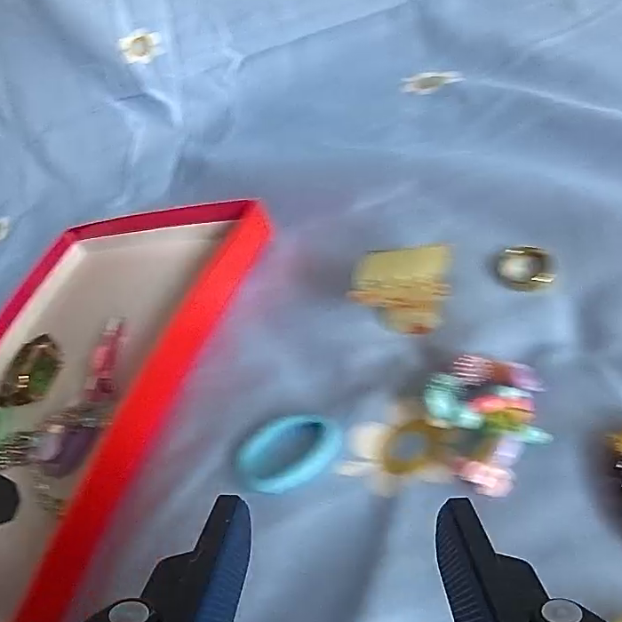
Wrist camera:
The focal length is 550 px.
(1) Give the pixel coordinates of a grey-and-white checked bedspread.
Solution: I can't answer that: there isn't a grey-and-white checked bedspread in the photo.
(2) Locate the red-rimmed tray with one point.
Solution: (183, 371)
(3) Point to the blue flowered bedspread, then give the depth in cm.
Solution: (504, 25), 36.3 centimetres
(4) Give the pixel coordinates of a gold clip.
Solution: (407, 283)
